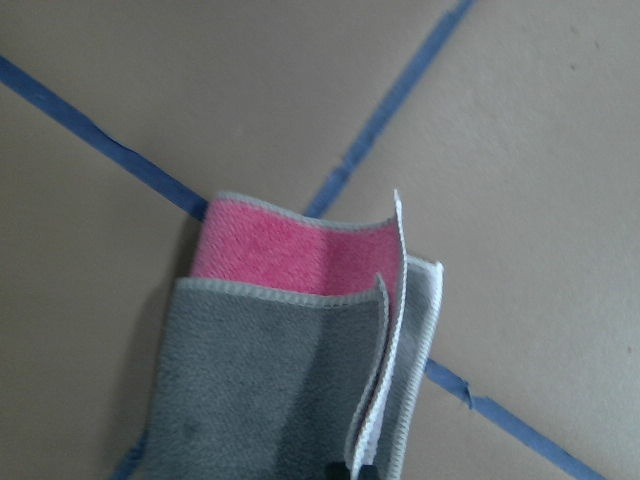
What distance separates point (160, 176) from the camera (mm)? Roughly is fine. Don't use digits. Two hundred twenty-four millimetres.
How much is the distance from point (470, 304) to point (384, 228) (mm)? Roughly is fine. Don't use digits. Seventy millimetres.
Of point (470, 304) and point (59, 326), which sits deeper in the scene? Point (470, 304).
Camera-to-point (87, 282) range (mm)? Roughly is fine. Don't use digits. Two hundred seventeen millimetres.
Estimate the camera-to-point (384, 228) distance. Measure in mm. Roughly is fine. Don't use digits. Two hundred thirty-one millimetres.
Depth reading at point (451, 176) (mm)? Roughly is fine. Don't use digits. Two hundred fifty-three millimetres.
